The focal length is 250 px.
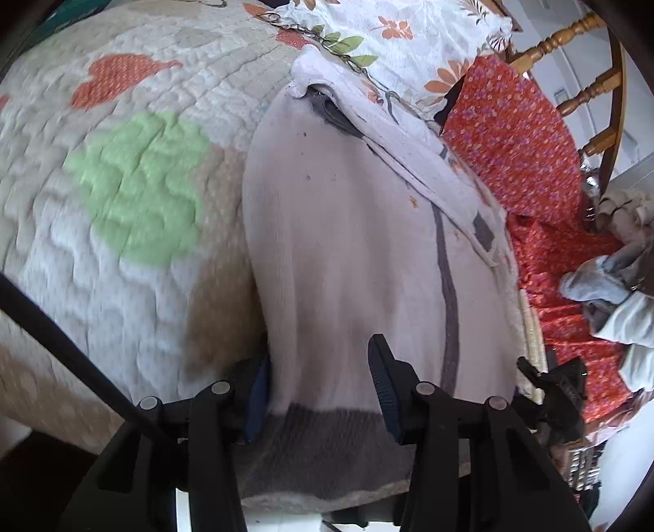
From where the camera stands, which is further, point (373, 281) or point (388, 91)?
point (388, 91)

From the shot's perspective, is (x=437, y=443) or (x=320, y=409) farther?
(x=320, y=409)

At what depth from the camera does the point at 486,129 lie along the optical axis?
497 mm

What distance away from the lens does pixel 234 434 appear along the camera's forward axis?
0.06 meters

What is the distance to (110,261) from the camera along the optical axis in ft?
0.25

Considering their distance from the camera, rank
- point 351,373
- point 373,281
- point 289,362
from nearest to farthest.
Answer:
point 289,362, point 351,373, point 373,281

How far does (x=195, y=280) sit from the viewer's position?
9.8cm

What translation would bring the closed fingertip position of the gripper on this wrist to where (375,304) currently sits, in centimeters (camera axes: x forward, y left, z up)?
(2.7, -3.4, 1.5)

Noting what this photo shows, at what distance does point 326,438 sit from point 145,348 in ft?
0.31

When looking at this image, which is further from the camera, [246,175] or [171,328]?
[246,175]

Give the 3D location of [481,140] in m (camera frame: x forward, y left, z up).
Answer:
(0.533, -0.447, 0.377)

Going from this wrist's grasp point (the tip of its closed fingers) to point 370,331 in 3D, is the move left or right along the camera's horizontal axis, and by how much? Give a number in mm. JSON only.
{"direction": "right", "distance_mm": 29}

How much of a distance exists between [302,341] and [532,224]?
36.37 inches

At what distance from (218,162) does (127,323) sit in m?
0.10

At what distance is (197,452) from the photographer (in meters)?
0.05

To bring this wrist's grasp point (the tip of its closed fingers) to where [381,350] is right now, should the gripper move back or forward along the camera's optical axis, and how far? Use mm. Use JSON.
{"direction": "back", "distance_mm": 28}

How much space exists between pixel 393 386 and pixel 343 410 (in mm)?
55

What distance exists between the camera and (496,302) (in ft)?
1.12

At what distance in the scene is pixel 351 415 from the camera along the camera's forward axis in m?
0.12

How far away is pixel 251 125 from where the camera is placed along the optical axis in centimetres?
15.4

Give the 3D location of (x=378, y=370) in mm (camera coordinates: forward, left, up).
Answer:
(98, -23, -40)

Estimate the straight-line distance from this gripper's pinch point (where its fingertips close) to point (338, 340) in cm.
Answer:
0.9

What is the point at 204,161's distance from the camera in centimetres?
11.6

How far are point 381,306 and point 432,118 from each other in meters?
0.54

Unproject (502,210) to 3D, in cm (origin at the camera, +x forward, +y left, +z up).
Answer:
(68.7, -61.8, 22.0)

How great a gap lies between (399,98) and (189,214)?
49.4 cm

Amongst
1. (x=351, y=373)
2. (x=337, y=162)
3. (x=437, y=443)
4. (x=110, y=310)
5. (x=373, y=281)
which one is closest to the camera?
(x=437, y=443)
